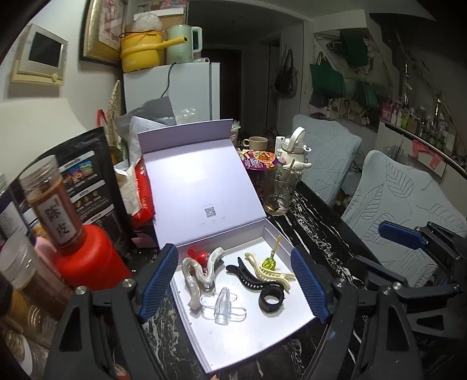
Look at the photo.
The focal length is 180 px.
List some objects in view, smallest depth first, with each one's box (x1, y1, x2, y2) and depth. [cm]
1. black food pouch: [10, 127, 135, 256], 22.0 cm
2. clear plastic hair claw: [200, 287, 246, 324], 25.2 cm
3. black ring: [259, 285, 284, 313], 26.8 cm
4. white cardboard box: [139, 120, 314, 373], 35.5 cm
5. glass cup: [263, 164, 299, 216], 42.5 cm
6. beige mug: [243, 137, 268, 151], 76.7 cm

